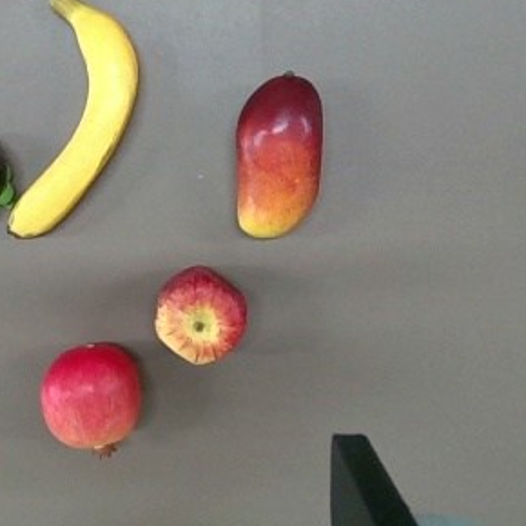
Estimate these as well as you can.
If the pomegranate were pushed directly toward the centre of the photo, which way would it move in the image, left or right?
right
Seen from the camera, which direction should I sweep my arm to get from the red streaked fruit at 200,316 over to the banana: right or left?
left
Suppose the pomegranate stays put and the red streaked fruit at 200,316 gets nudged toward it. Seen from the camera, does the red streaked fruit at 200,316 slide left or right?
left
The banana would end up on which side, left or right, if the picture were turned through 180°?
right
